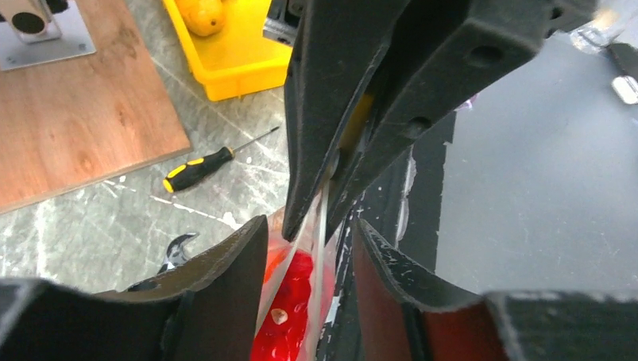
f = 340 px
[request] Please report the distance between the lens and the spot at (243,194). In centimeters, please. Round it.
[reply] The spot at (243,194) sits about 41 centimeters away.
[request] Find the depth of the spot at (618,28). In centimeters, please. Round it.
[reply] Roughly 67 centimeters from the viewpoint.
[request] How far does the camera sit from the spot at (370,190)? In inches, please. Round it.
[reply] I'd estimate 18 inches.
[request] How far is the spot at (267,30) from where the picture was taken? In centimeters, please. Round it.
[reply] It's roughly 15 centimeters from the lens.
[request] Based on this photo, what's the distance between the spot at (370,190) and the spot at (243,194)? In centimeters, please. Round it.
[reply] About 16 centimeters apart.
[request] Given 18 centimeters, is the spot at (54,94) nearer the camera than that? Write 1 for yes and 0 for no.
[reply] 0
